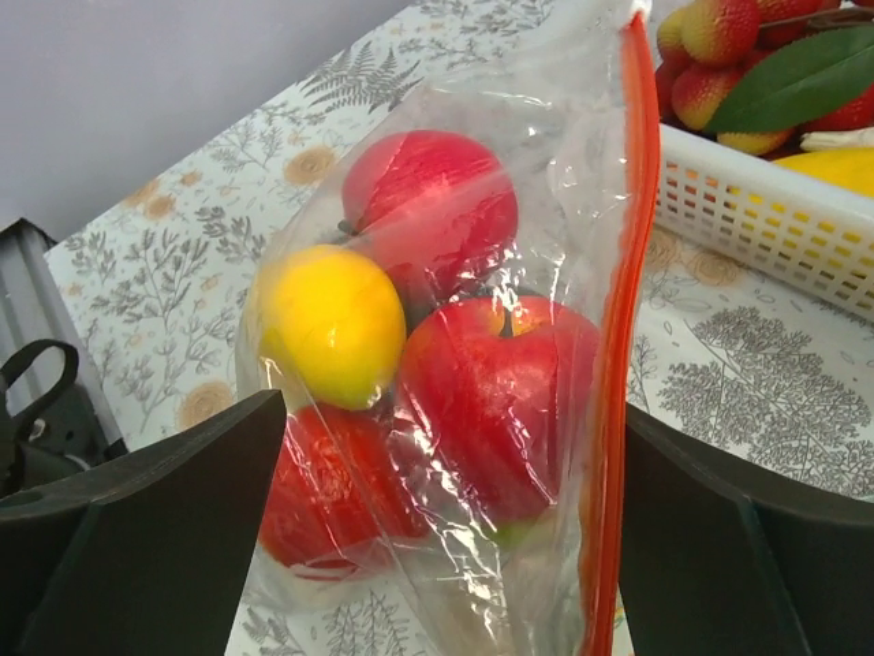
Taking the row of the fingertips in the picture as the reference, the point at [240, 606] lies below it.
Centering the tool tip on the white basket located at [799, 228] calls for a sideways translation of 16.7 cm right.
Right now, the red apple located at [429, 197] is 11.0 cm from the gripper tips.
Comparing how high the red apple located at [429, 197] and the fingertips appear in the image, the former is higher.
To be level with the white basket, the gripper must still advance 11.3 cm.
